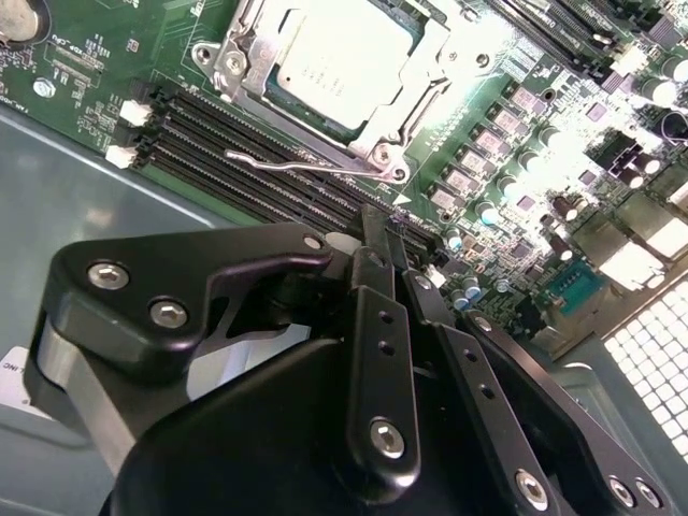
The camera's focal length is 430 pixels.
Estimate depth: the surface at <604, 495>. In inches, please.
3.0 in.
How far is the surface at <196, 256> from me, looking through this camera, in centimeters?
8.6 cm.
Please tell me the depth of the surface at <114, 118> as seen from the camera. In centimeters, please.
18.1 cm.
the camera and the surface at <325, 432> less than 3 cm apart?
No.
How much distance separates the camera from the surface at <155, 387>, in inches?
2.7 in.
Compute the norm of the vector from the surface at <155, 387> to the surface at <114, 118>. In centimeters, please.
15.4 cm.
